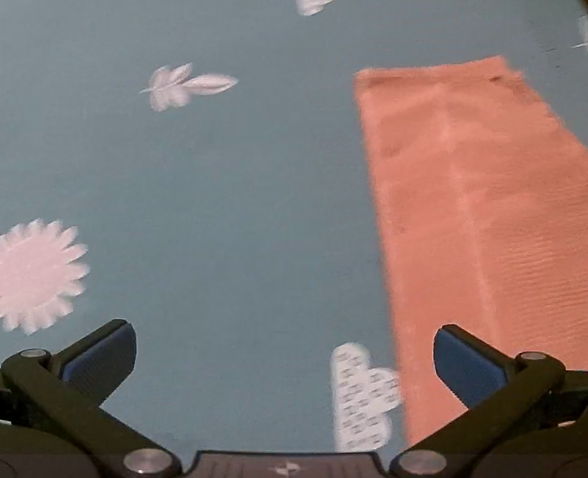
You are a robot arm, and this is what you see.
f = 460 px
distance from camera to the surface at (17, 94), in mm? No need to be exact. Just the number.

496

Compute the depth of the surface at (380, 176) in camera coordinates. Report lengths in mm. No need to be exact. Just the number.

452

Is it the surface at (368, 4) or the surface at (200, 194) that's closer to the camera?

surface at (200, 194)

Depth to the surface at (541, 157), please. Report lengths in mm. No need to be exact. Just the number.

470

How far away from the viewer does the surface at (587, 283) sit, in mm? No need to be exact. Just the number.

413

Measure the surface at (380, 176) to the surface at (72, 293), straight line. Report lengths in mm. No need to be exact. Just the number.

316

How far does the surface at (72, 293) lie from the point of view of this shot, in mm? No need to be exact. Just the number.

393

